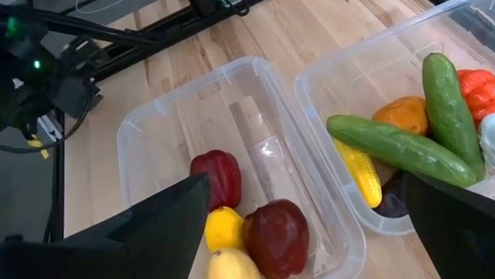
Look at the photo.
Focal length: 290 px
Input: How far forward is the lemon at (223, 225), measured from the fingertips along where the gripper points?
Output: 19.0 cm in the pointing direction.
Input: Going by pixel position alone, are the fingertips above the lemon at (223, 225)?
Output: Yes.
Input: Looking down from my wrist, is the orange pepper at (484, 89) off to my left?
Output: No.
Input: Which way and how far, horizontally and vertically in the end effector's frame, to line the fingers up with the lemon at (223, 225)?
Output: The gripper should go 8.6 cm to the left and 16.9 cm down.
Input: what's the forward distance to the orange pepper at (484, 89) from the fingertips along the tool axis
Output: About 22.7 cm, forward only.
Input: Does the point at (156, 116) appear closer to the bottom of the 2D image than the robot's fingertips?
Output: No.
